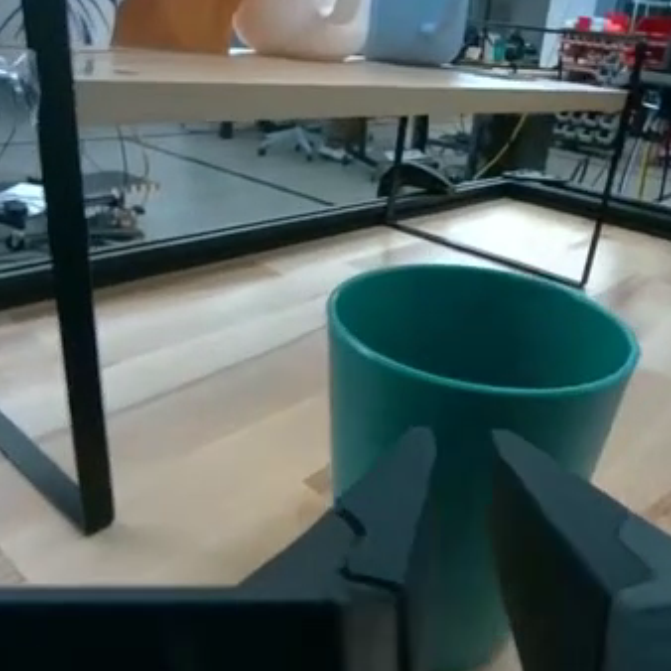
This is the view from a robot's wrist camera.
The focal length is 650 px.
1. Suppose a depth-based mist overlay is applied to the picture. Which of the handle @ <332, 16> or the green cup @ <479, 350> would be hidden more by the mist?
1. the green cup
2. the handle
2
2. If this photo were flipped top-to-bottom, which side of the handle @ <332, 16> would the green cup @ <479, 350> be on: right or left?
1. left
2. right
2
3. If a zoomed-in crop is centered on the green cup @ <479, 350> and I want it on the handle @ <332, 16> instead, which way do I slide the crop, left or right?
1. right
2. left
2
4. Moving your eyes upward from the bottom of the picture, which do you hit first: the green cup @ <479, 350> or the handle @ <332, 16>?
1. the green cup
2. the handle
1
